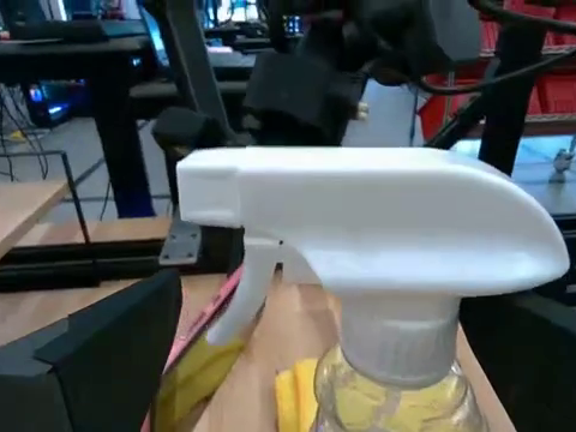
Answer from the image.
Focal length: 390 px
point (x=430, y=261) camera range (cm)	8.2
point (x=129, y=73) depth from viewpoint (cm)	72.6
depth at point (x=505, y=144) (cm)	50.2
